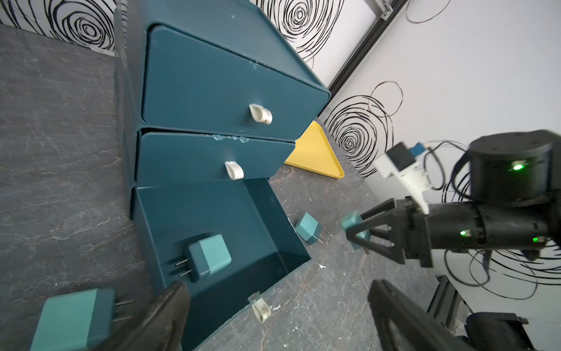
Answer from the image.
**Question:** Would the gripper be moving toward the small teal cube-shaped plug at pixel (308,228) if it traveled left?
**Answer:** No

**Question:** To reach the drawer at pixel (178,157), does the small teal cube-shaped plug need to go left or right, judging by the image?
**Answer:** Left

**Question:** After a forward step of 110 mm, would the gripper's fingertips sit beyond the small teal cube-shaped plug?
**Answer:** No

**Question:** The small teal cube-shaped plug stays put while the drawer at pixel (178,157) is moved to it. Is that move closer to the camera or farther from the camera?
**Answer:** Farther

